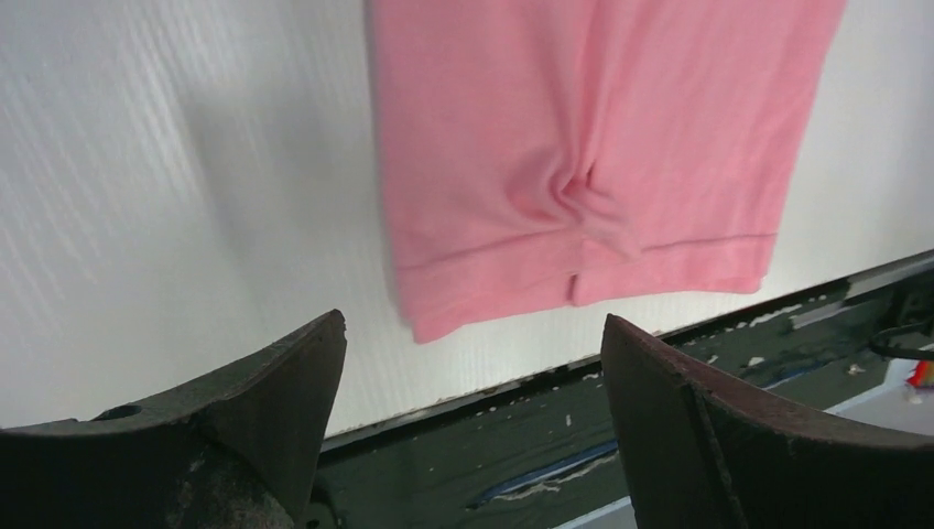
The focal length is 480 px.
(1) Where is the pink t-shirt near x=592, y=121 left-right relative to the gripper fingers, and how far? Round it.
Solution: right by 5cm
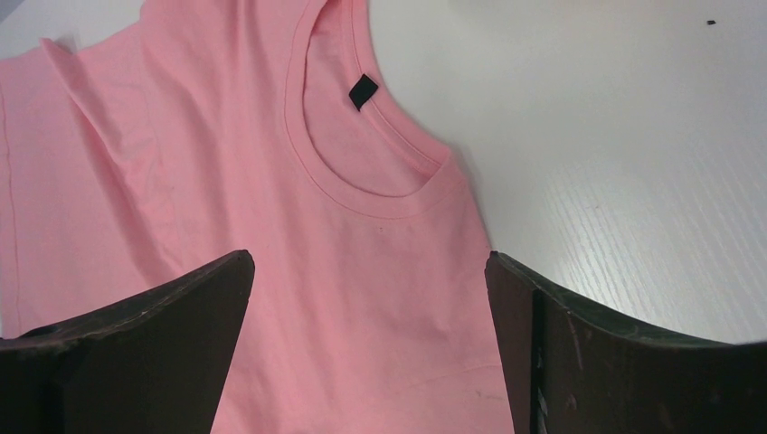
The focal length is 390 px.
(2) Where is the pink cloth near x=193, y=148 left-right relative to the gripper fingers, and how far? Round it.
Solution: left by 16cm
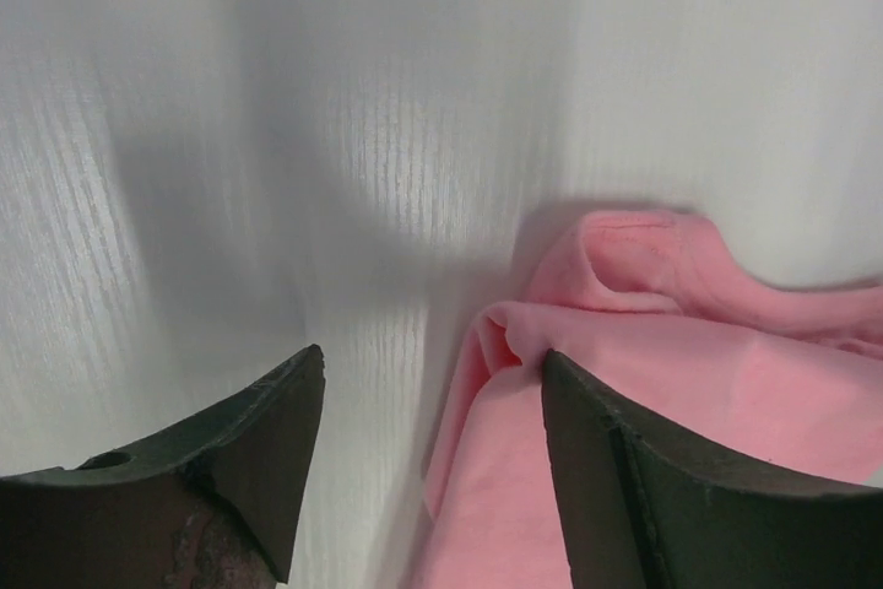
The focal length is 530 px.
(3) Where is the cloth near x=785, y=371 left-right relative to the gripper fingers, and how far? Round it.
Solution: right by 13cm
